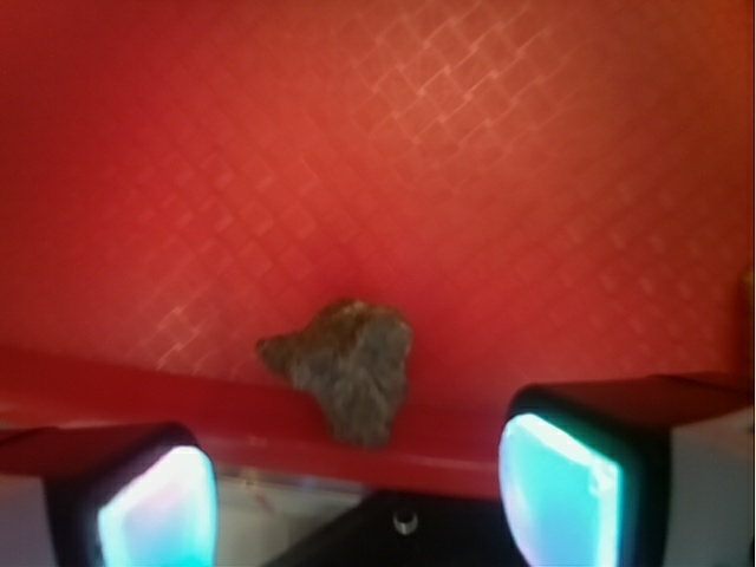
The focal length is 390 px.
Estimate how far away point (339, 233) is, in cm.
10.7
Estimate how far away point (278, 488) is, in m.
0.116
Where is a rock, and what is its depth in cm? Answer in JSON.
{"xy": [345, 359], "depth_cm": 8.5}
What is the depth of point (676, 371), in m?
0.111
